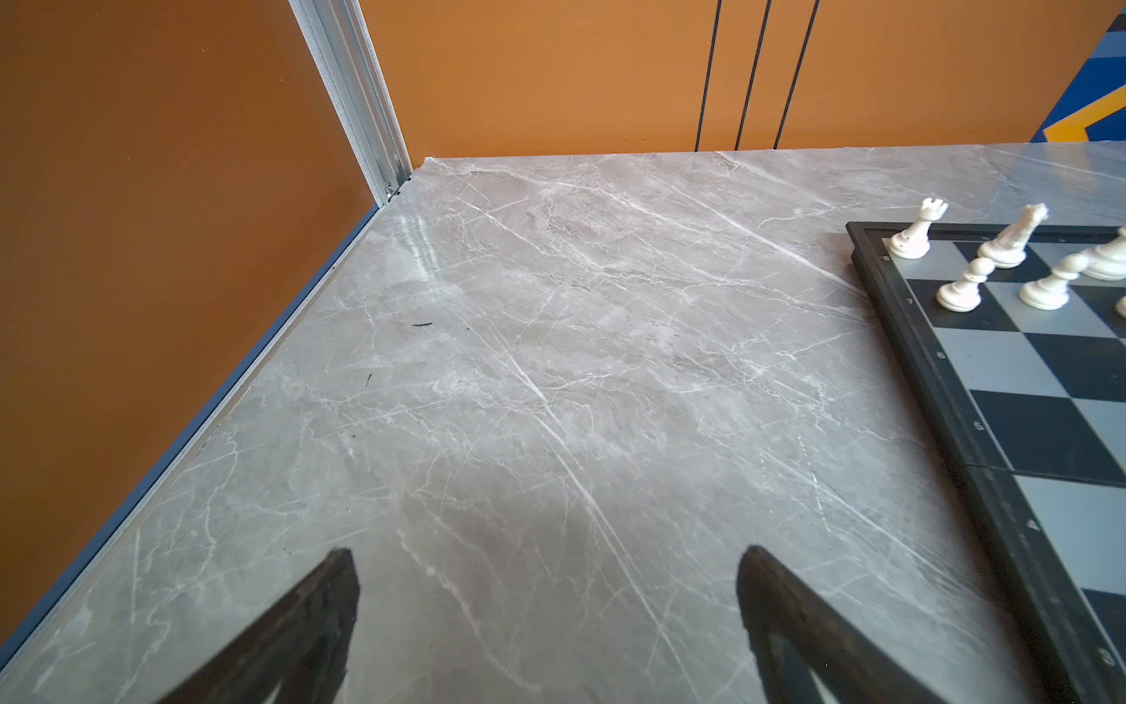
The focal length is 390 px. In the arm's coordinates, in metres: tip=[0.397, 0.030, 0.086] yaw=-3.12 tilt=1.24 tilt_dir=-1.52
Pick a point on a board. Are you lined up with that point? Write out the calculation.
Board: at (1014, 372)
Spot straight below the gripper: (562, 640)
Gap right in the picture: about 0.203 m
Gap up in the picture: about 0.081 m
Picture right, in the arm's axes = (cos(yaw), sin(yaw)) = (cos(-3.12), sin(-3.12)) = (-1.000, -0.022)
Picture up, in the arm's axes = (-sin(yaw), cos(yaw)) = (0.022, -1.000)
Move = gap right * picture right + gap up * picture up = 0.203 * (-1.000, -0.022) + 0.081 * (0.022, -1.000) = (-0.201, -0.085) m
Goal = tip + move = (0.397, 0.030) + (-0.201, -0.085) = (0.196, -0.055) m
Length of the move = sqrt((-0.201)^2 + (-0.085)^2) = 0.218 m
Lined up (within 0.02 m)? 0.218 >= 0.02, so no
